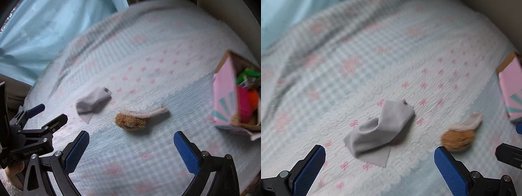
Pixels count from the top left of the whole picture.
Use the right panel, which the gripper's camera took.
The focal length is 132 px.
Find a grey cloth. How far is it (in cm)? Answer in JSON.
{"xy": [380, 128], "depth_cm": 18.6}
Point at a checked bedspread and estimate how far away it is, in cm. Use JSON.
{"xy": [359, 53], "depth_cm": 28.4}
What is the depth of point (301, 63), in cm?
26.9
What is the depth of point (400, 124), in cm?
20.3
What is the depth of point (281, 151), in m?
0.210
